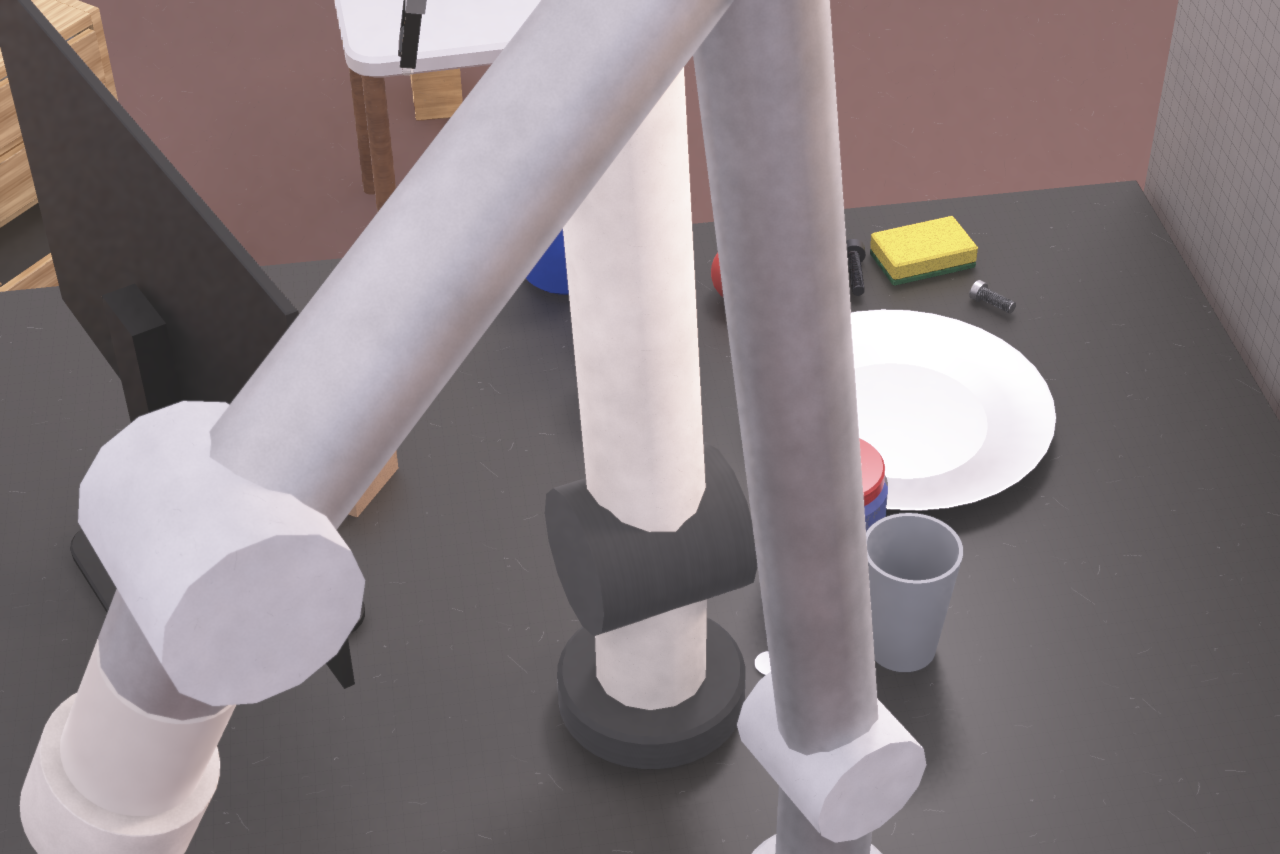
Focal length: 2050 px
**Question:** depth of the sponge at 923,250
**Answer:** 190 centimetres

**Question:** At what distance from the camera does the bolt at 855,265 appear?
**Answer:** 189 centimetres

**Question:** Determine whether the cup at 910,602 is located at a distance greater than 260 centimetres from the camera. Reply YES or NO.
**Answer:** NO

